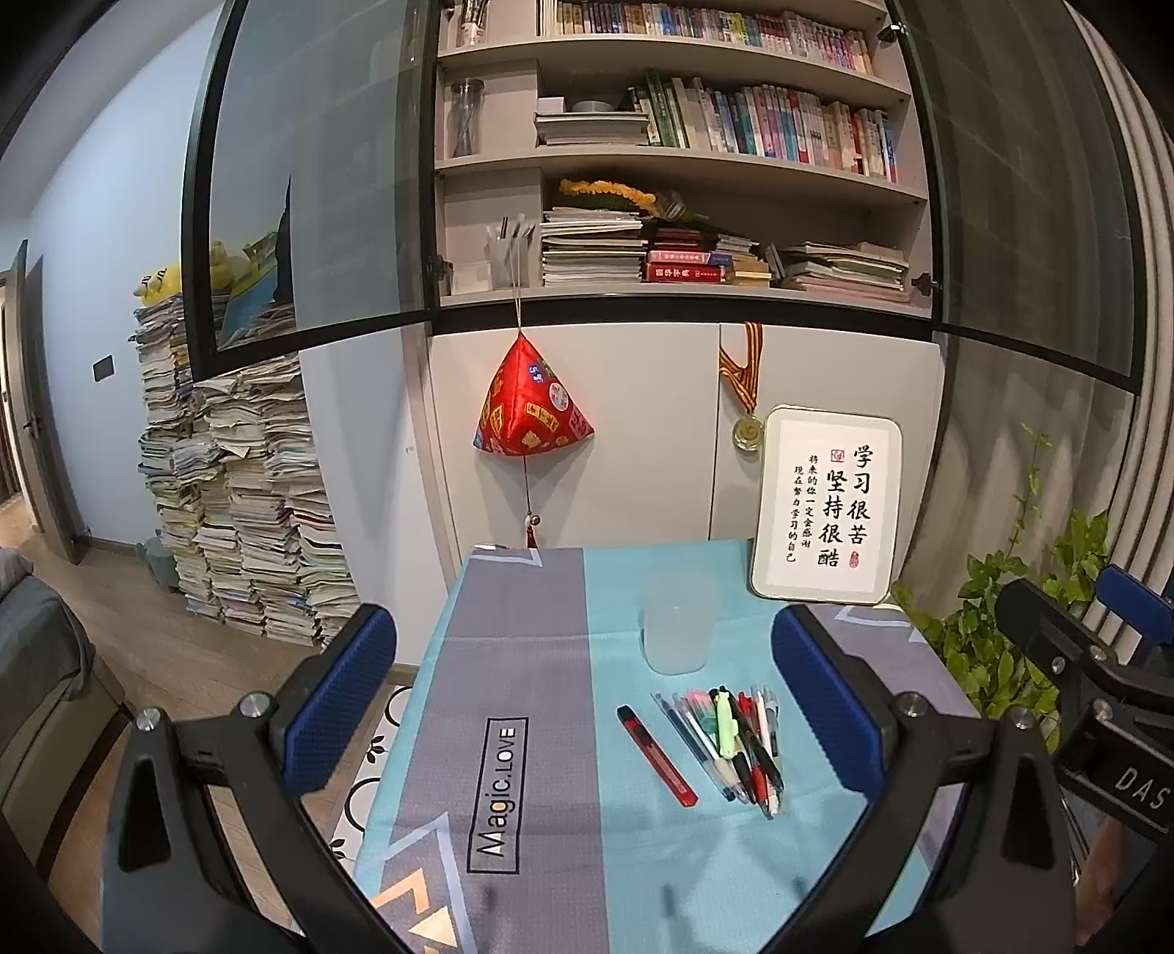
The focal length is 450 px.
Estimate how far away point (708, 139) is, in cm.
71.4
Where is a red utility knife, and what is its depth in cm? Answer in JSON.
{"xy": [646, 743], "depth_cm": 34.3}
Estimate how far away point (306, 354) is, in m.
0.689
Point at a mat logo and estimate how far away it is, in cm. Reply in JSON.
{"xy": [495, 829], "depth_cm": 26.4}
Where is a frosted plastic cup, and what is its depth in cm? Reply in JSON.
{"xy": [679, 597], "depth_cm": 41.8}
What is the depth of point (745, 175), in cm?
71.4
